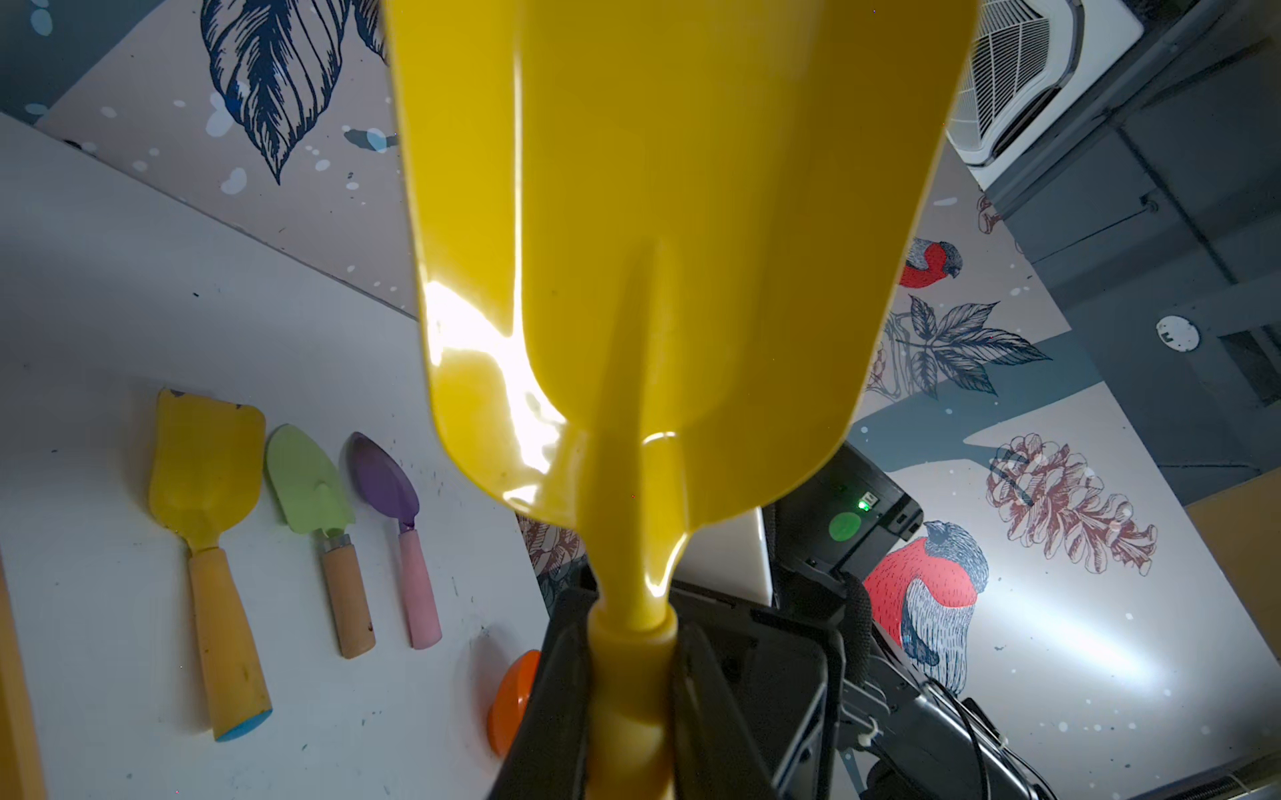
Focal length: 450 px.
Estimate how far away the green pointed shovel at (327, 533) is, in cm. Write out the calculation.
True size ≈ 18.8 cm
Edge pixels: (282, 426), (374, 644)
Apparent size = sqrt((374 - 282)^2 + (644 - 426)^2) = 237 px
Depth = focal length * true size / apparent size = 450 * 18.8 / 237 = 35.7 cm
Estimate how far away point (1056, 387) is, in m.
0.70
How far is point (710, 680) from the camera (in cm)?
7.7
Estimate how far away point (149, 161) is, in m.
0.38
